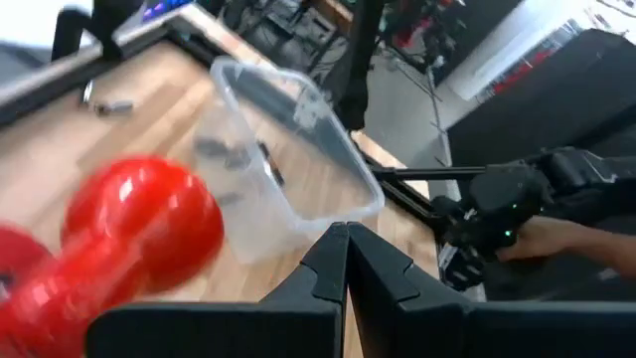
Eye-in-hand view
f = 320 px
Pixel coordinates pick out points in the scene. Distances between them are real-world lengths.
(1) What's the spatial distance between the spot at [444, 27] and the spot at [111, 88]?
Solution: 168.1 cm
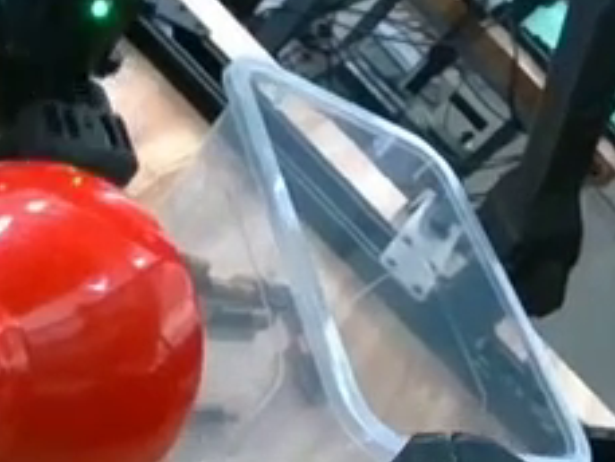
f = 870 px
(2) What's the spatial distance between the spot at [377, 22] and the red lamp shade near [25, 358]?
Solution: 276.7 cm
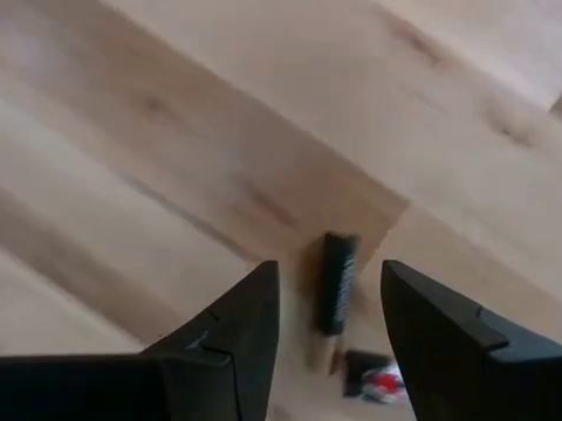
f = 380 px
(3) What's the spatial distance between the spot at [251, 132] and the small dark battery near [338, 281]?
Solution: 5.4 cm
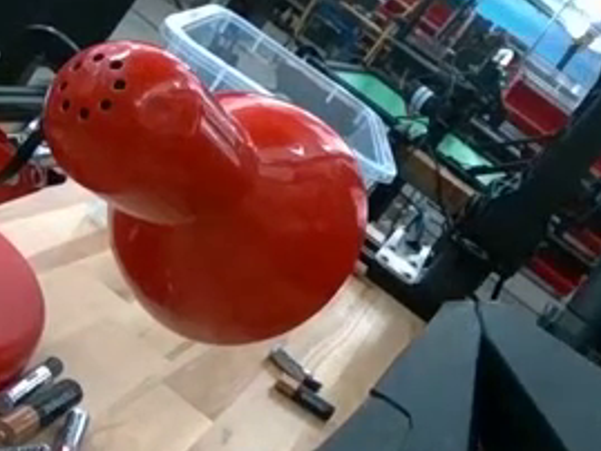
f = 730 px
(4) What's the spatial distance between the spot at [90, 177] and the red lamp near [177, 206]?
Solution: 3.4 cm
